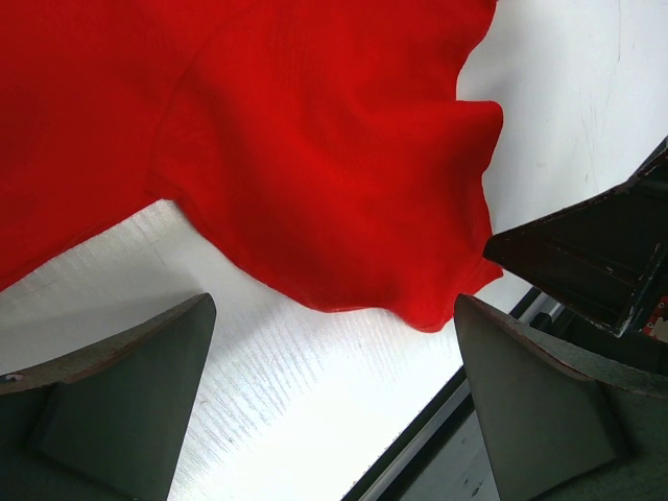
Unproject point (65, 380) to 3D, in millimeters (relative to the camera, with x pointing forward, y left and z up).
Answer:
(73, 49, -22)

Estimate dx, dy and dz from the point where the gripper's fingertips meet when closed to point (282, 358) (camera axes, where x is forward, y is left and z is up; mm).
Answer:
(24, 21, -26)

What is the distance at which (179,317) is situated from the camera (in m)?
0.119

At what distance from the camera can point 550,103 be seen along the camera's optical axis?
0.271 meters

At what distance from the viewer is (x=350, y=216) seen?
16.7 centimetres

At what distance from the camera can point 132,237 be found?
0.130 m

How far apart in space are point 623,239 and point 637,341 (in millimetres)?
164

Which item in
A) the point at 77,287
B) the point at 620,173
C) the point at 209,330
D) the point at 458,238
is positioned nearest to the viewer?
the point at 77,287

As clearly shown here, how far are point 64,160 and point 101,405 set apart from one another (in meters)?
0.069

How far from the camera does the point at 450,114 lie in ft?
0.620

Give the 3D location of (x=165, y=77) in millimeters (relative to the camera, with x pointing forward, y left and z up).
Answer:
(122, 52, 54)

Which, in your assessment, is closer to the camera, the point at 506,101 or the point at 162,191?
the point at 162,191

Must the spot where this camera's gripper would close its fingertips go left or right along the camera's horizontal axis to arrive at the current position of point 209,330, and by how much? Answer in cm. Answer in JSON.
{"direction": "left", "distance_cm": 4.3}

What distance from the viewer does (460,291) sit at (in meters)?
0.232

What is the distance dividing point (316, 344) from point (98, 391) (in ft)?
0.368

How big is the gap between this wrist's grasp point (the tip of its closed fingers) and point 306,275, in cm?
1.9

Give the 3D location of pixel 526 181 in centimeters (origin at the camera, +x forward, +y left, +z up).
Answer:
(26.8, -12.5, 5.0)

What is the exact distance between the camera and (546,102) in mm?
268

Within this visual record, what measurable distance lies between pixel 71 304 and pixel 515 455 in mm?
131

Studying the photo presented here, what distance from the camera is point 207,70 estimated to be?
0.424 feet

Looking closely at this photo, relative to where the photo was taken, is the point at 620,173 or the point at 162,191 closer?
the point at 162,191

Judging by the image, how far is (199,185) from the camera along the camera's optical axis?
0.438 ft

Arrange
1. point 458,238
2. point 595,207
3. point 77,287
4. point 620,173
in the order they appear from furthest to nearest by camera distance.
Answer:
point 620,173 → point 458,238 → point 595,207 → point 77,287

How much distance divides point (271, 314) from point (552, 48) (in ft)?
0.816

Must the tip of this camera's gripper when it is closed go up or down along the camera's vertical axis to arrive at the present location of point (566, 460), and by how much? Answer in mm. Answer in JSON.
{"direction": "down", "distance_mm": 22}

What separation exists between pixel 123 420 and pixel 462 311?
107 mm

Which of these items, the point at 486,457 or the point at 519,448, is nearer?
the point at 519,448
